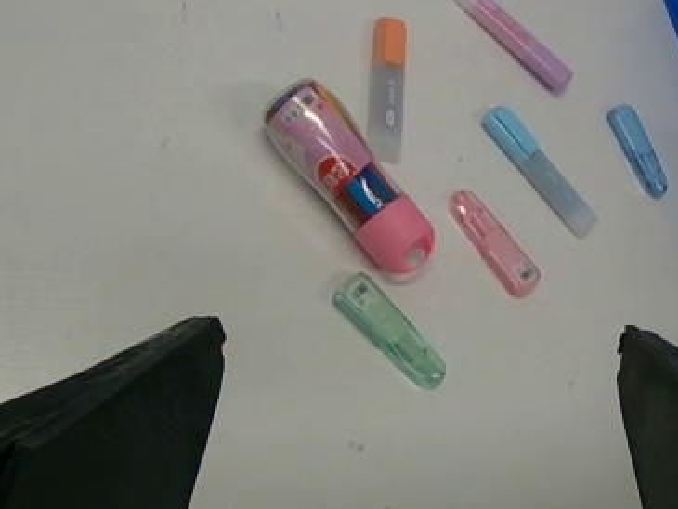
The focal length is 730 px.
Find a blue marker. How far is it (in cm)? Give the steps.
Pixel: (625, 121)
Opposite edges: (616, 106), (661, 196)
Size in the image = sqrt((661 - 616)^2 + (196 - 106)^2) = 101 px
Real size: about 8.5 cm
Distance = focal length * real size / size in the image = 730 * 8.5 / 101 = 61.4 cm
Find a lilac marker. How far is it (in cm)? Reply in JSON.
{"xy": [476, 4], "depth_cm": 59.2}
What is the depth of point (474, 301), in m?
0.49
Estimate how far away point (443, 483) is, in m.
0.43
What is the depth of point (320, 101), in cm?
44.0
